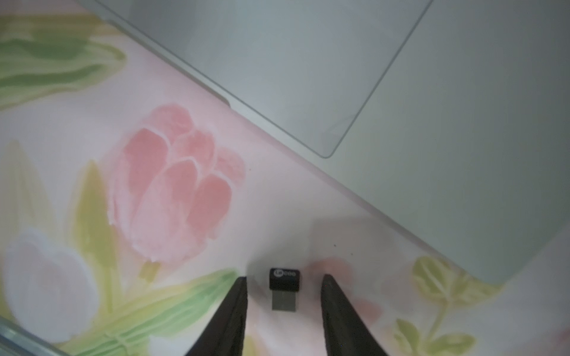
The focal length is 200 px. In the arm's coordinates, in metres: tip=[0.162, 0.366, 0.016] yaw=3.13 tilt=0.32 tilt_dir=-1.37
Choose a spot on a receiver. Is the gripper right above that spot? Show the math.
Receiver: pixel (283, 279)
Spot straight below the gripper: (283, 287)
Offset right in the image ≈ 0.000 m
Offset up in the image ≈ 0.004 m
Image right, in the arm's axes = (cos(yaw), sin(yaw)) = (cos(3.13), sin(3.13)) = (-1.000, 0.012)
Image up, in the arm's axes = (-sin(yaw), cos(yaw)) = (-0.012, -1.000)
Move = offset right × image right + offset up × image up = 0.000 × (-1.000, 0.012) + 0.004 × (-0.012, -1.000) = (0.000, -0.004) m
Goal = tip + move = (0.162, 0.366) + (0.000, -0.004) = (0.162, 0.362) m
Length of the move = √(0.000² + (-0.004)²) = 0.004 m
Lined up (within 0.02 m)? 0.004 < 0.02, so yes
